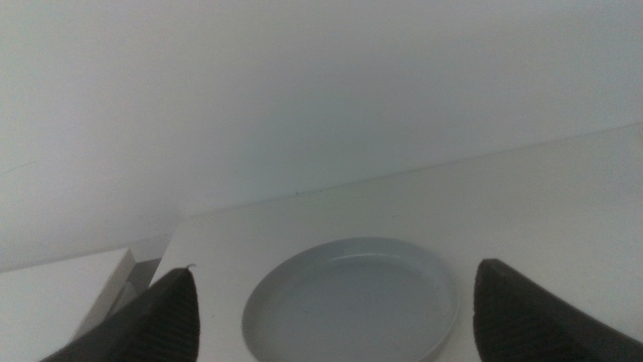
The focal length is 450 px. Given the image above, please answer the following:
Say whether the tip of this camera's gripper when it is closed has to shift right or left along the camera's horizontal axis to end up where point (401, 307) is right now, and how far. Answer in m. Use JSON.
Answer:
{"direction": "right", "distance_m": 0.066}

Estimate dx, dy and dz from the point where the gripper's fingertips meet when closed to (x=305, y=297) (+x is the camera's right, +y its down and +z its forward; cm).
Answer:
(-1.9, 8.0, 31.6)

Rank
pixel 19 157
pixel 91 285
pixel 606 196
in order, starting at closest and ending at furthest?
pixel 606 196 → pixel 91 285 → pixel 19 157

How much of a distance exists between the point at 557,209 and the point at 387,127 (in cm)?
23.7

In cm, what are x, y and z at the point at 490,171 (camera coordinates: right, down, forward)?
(22.4, -1.3, 60.3)

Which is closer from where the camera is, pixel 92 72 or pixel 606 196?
pixel 606 196

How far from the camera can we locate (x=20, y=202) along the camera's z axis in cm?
63.7

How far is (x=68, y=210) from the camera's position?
64.7 centimetres

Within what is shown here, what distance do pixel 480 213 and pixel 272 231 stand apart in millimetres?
249

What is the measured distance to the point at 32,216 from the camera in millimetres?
647

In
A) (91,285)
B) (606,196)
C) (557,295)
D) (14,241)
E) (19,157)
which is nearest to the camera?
(557,295)

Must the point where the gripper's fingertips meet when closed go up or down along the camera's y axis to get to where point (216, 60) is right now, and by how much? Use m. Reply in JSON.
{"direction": "up", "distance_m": 0.183}

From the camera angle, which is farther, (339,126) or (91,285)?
(339,126)

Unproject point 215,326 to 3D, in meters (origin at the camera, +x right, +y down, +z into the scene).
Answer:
(-0.099, 0.135, 0.426)

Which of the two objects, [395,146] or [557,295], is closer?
[557,295]

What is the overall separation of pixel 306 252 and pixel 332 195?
16.4 cm

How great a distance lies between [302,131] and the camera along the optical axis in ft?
2.037

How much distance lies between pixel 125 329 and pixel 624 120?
739 millimetres

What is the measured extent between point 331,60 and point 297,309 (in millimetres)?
320

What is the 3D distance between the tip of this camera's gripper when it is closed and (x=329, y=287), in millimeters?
332

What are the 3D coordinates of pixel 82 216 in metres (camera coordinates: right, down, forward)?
(-0.339, 0.050, 0.652)

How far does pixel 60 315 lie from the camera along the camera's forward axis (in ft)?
1.642

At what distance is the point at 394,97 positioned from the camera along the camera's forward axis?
611mm

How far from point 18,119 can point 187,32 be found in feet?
0.821

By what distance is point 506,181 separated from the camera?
0.569 m

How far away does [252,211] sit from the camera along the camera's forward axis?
2.098ft

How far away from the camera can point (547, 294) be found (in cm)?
9.7
